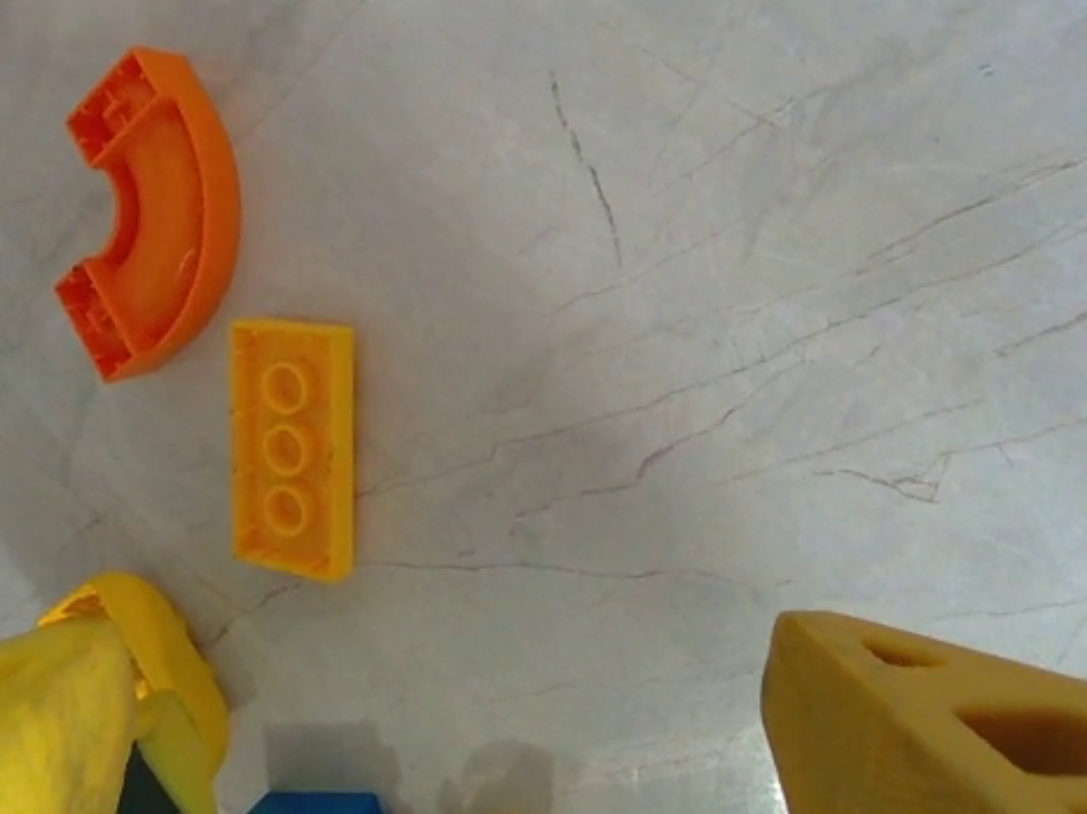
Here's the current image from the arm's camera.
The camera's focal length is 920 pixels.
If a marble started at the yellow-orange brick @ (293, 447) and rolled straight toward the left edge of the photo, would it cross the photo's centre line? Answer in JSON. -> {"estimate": "no"}
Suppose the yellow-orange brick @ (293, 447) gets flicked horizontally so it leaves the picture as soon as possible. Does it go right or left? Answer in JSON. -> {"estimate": "left"}
